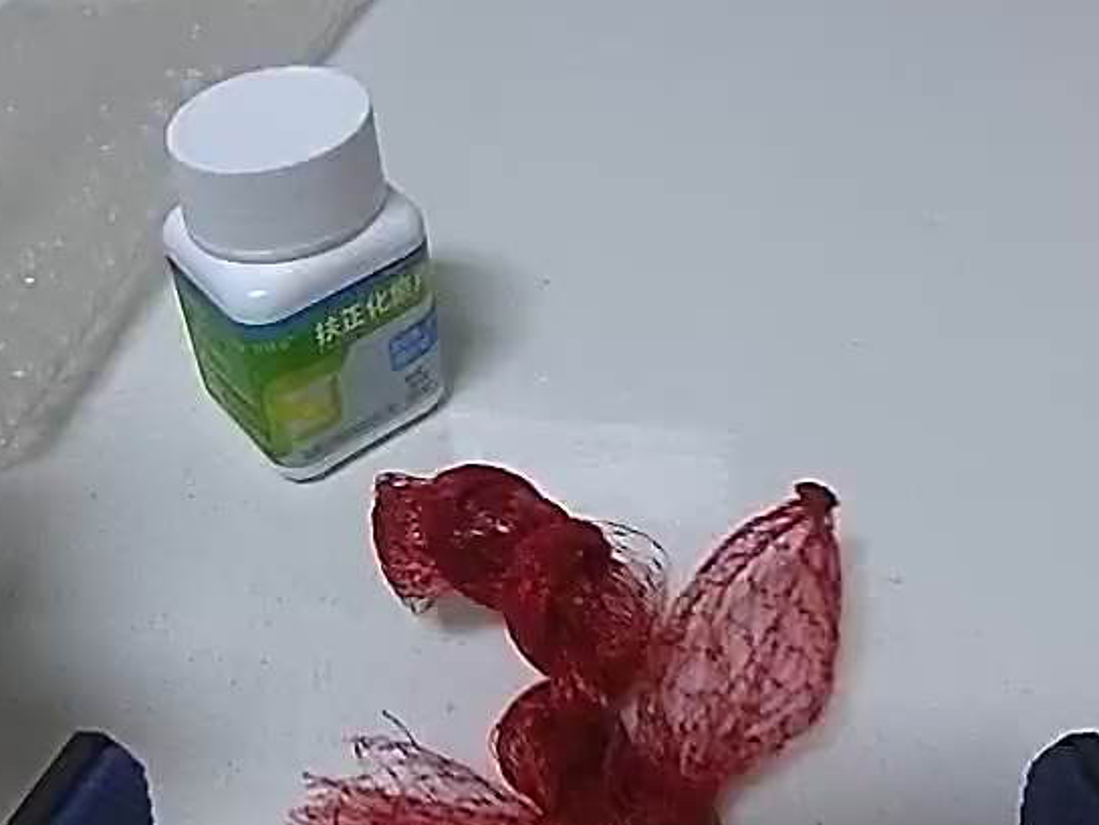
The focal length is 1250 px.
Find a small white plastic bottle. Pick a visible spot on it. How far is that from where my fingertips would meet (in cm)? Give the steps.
Where the fingertips would meet: at (608, 770), depth ≈ 12.9 cm
Small white plastic bottle: at (303, 265), depth ≈ 20.6 cm
Ahead = object depth - fingertip depth = 20.6 - 12.9 = 7.7 cm
Right of the fingertips ≈ -5.1 cm
Down from the fingertips ≈ -6.4 cm
Straight-line distance = sqrt(ahead^2 + right^2 + down^2) = sqrt(7.7^2 + (-5.1)^2 + (-6.4)^2) = 11.2 cm
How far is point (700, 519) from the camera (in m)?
0.23
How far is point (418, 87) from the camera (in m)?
0.34
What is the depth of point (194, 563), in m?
0.22
